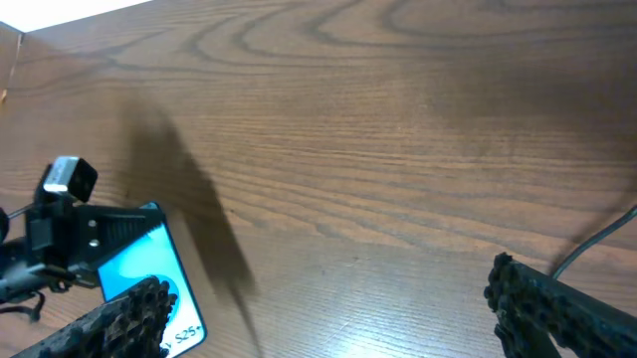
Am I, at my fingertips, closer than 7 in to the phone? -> no
